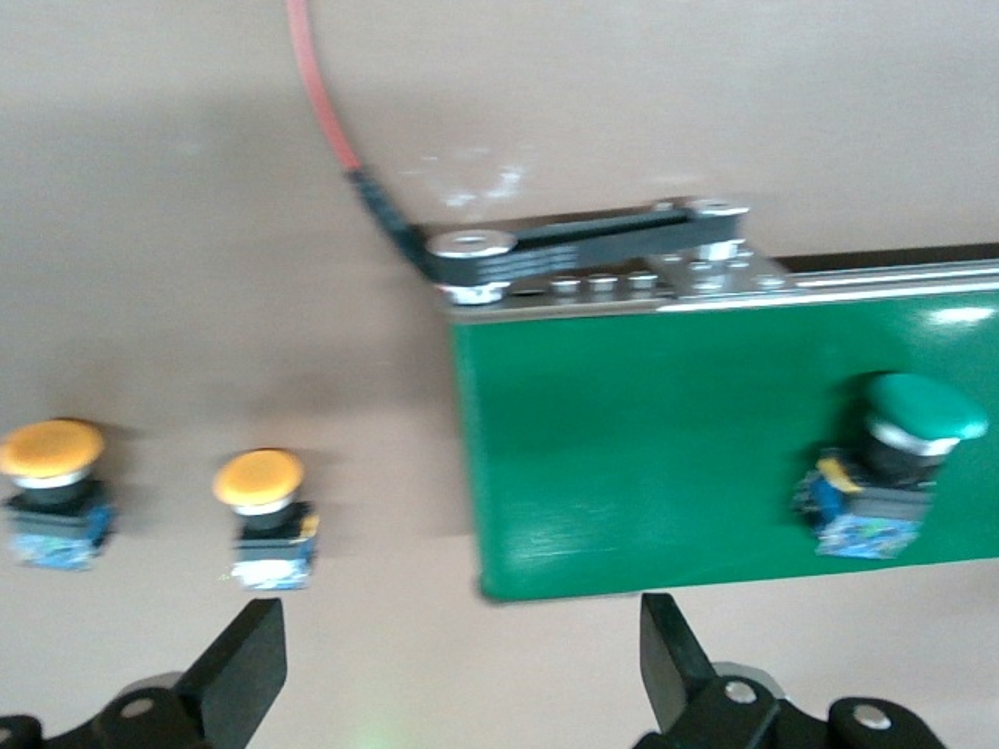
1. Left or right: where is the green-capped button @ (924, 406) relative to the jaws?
Right.
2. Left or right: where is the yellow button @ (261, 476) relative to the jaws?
Left.
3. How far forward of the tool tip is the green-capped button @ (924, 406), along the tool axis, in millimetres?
72 millimetres.
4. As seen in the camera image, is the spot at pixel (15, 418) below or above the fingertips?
Above.
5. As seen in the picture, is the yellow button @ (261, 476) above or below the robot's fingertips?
Above.
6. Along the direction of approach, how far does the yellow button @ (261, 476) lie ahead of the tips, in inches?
5.7 inches.
